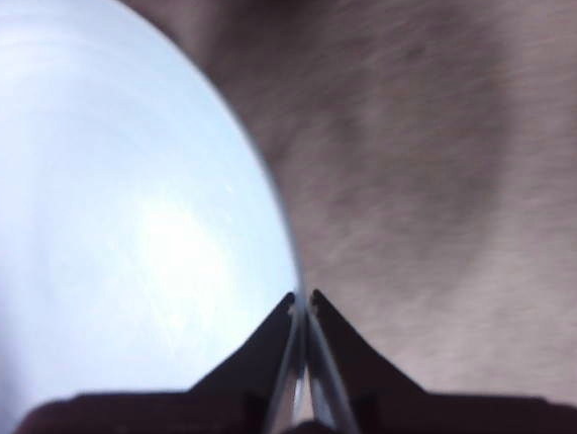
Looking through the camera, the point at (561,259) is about 19 centimeters away.
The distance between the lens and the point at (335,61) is 24 centimeters.
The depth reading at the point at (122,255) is 18 centimeters.
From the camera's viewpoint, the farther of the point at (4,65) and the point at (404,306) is the point at (404,306).
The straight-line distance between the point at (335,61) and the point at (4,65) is 15 centimeters.
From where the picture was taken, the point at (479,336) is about 21 centimeters away.
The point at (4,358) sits 20 centimeters from the camera.
